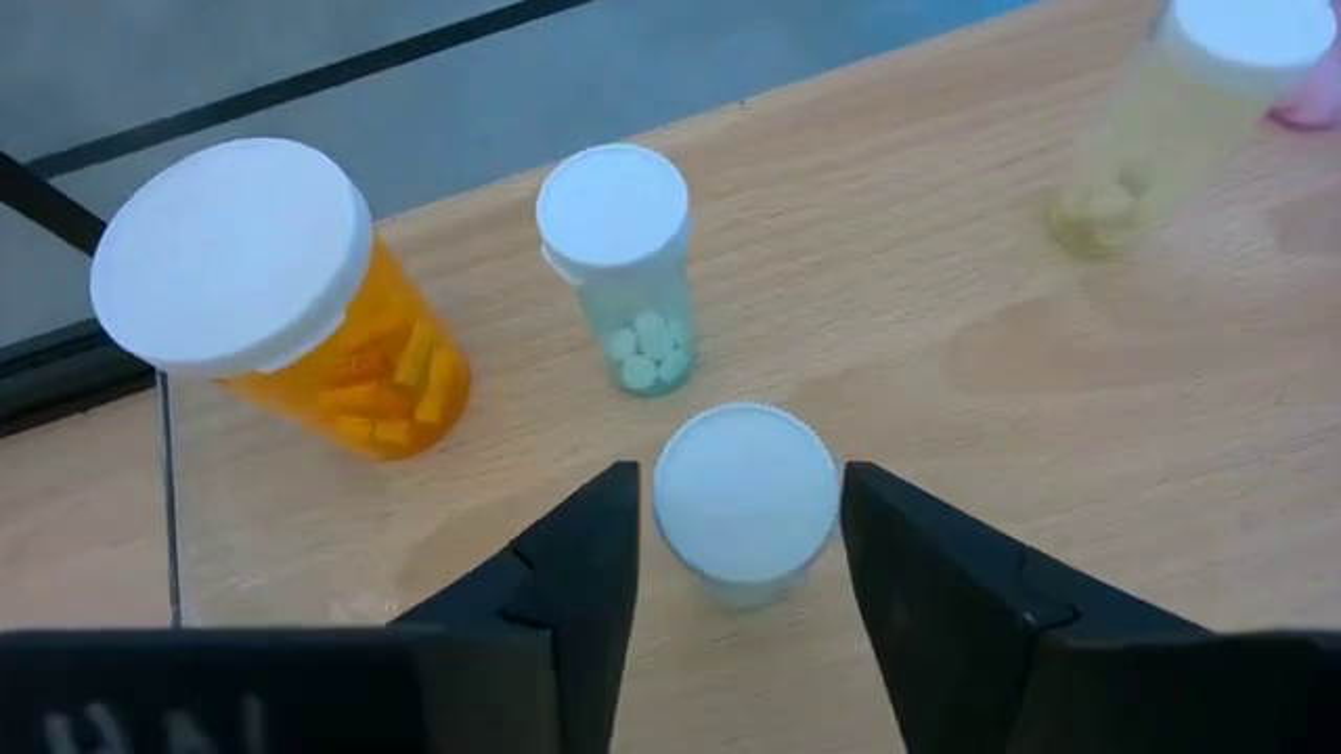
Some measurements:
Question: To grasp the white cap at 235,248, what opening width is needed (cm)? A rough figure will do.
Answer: 4 centimetres

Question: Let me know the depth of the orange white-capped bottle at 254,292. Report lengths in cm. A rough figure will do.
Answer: 11 centimetres

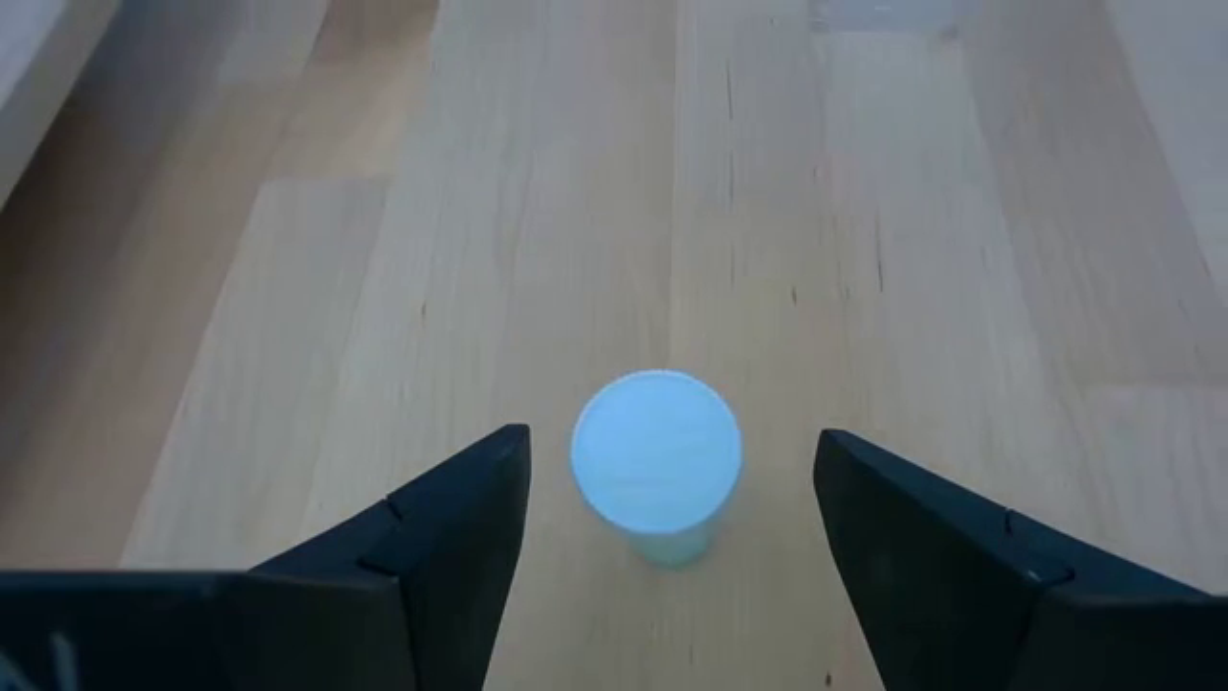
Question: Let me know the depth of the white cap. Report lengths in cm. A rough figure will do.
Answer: 9 centimetres

